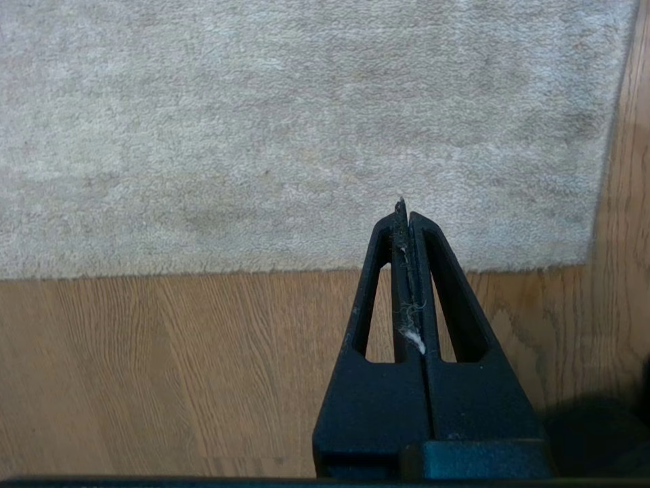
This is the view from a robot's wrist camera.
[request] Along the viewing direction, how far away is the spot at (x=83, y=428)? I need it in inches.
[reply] about 25.5 inches
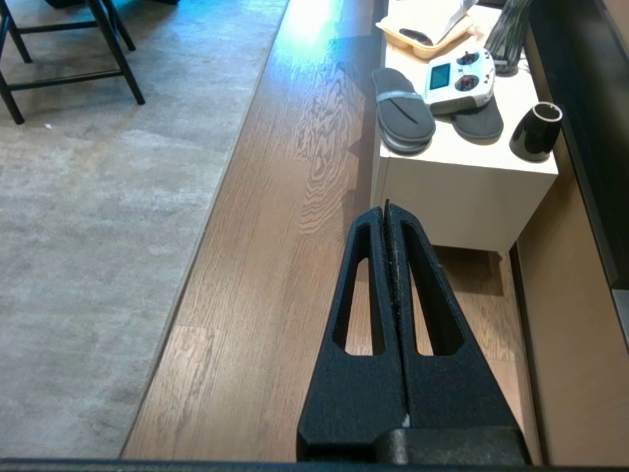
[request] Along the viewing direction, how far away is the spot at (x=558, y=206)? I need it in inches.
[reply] about 37.7 inches
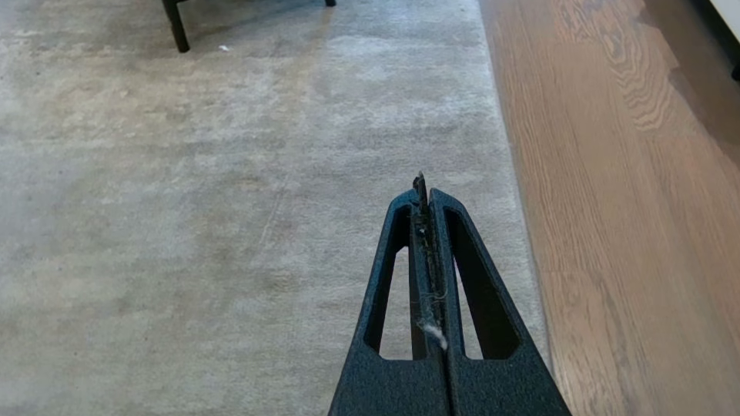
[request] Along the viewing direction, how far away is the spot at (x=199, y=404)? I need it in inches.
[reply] about 29.5 inches
